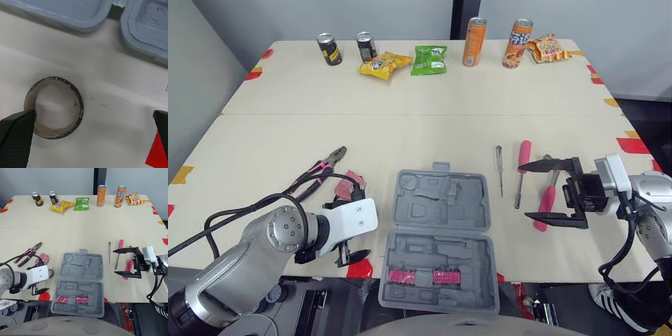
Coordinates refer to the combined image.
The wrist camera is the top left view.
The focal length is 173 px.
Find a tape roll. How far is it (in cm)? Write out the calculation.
Position in the image: (54, 108)
Edge pixels: (42, 79), (66, 136)
Span in pixels = sqrt((66 - 42)^2 + (136 - 79)^2) = 62 px
Physical span ≈ 4.1 cm
Distance = focal length * physical span / span in pixels = 173 * 4.1 / 62 = 11.4 cm
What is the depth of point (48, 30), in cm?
11.3
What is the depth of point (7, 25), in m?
0.116
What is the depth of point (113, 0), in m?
0.101
